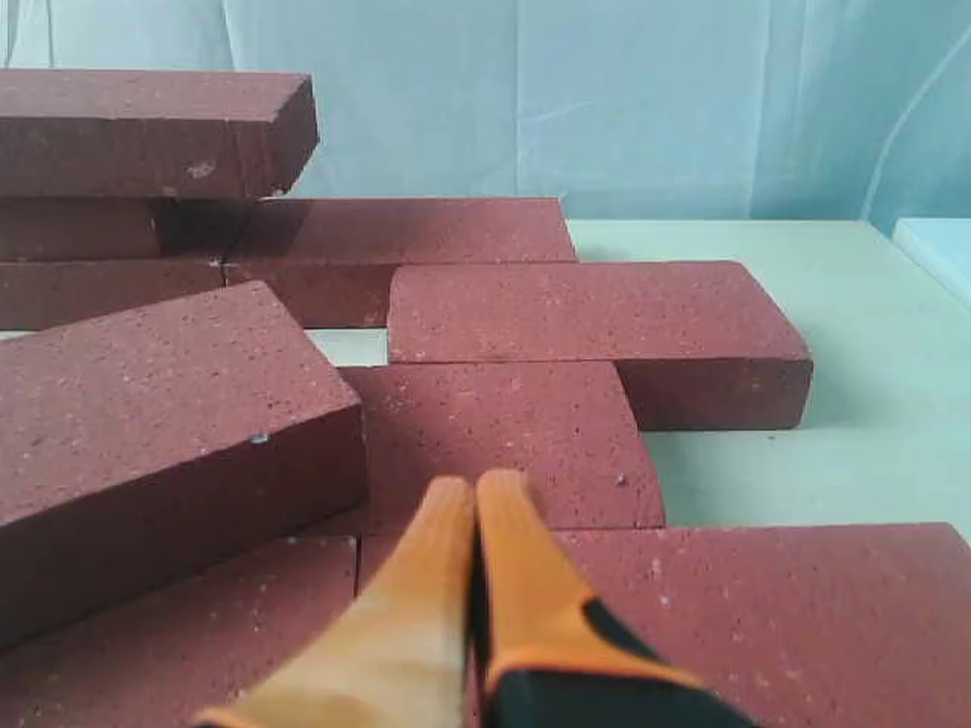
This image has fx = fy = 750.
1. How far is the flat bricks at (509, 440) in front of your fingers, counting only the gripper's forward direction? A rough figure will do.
0.20 m.
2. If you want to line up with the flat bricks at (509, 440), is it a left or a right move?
Right.
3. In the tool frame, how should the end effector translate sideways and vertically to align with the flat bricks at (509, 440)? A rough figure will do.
Right by 0.01 m / down by 0.09 m.
